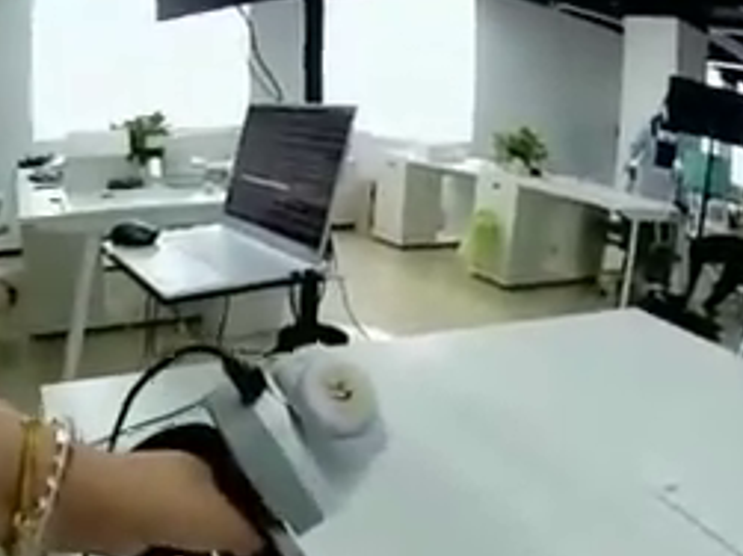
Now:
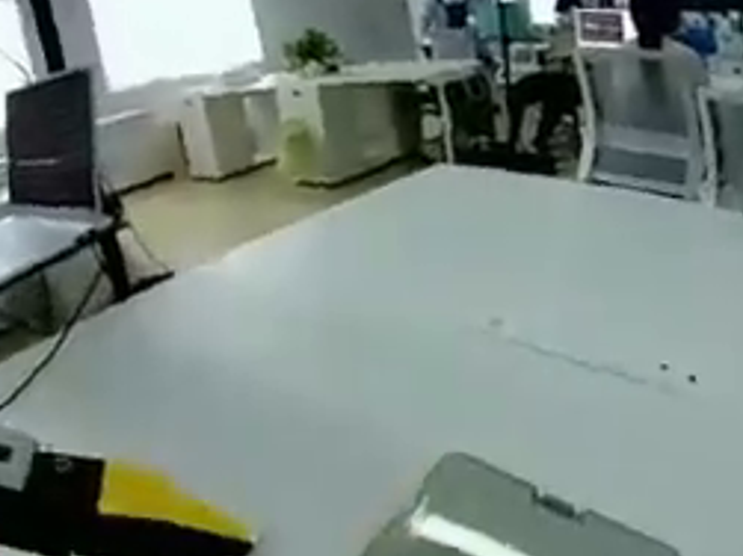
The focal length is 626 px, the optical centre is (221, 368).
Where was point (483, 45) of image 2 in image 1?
[684, 193]
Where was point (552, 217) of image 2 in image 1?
[733, 398]
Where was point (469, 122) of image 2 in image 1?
[649, 265]
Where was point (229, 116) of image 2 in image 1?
[425, 189]
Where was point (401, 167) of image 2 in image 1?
[574, 289]
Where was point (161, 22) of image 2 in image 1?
[384, 75]
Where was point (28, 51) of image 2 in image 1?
[250, 64]
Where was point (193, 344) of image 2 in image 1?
[384, 418]
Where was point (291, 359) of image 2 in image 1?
[479, 466]
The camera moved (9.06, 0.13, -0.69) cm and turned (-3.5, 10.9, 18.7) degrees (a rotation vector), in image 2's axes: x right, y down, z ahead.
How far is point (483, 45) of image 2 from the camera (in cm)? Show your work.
In image 1: (684, 193)
Lens distortion: too large to triangulate
Depth: about 374.7 cm
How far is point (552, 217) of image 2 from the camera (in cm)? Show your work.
In image 1: (733, 398)
Lens distortion: too large to triangulate
Depth: about 89.4 cm
